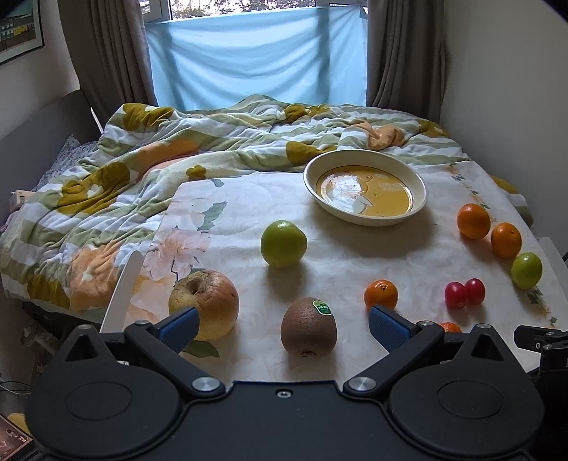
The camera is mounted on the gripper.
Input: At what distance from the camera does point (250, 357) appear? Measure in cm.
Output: It's 24.4 centimetres away.
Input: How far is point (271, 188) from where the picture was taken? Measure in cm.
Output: About 43.2 centimetres.
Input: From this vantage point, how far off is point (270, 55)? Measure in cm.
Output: That's 122.0 centimetres.
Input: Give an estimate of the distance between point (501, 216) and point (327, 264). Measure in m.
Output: Around 0.355 metres, point to point.
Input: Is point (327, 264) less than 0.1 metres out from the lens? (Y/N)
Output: N.
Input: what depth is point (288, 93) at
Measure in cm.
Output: About 139.3 centimetres.
